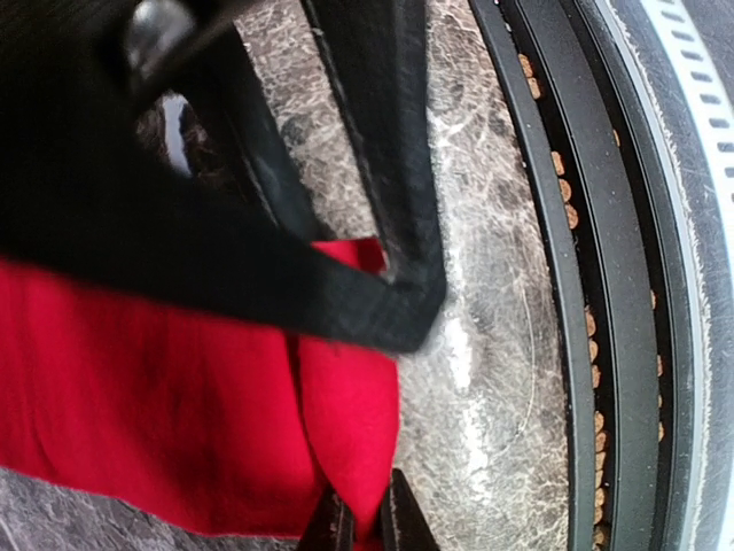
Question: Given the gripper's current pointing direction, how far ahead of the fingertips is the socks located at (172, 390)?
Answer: 10 millimeters

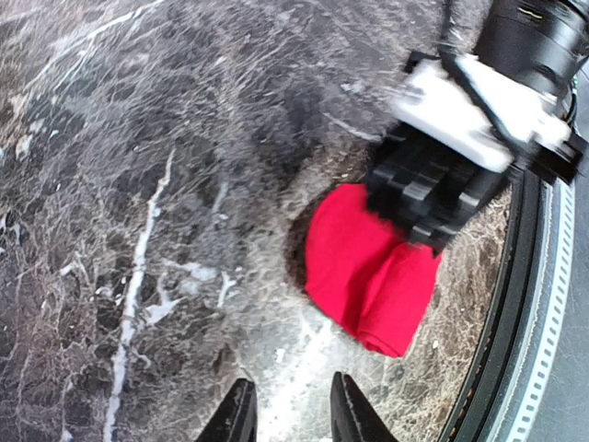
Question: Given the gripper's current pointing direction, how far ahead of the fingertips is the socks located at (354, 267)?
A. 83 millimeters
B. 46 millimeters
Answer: A. 83 millimeters

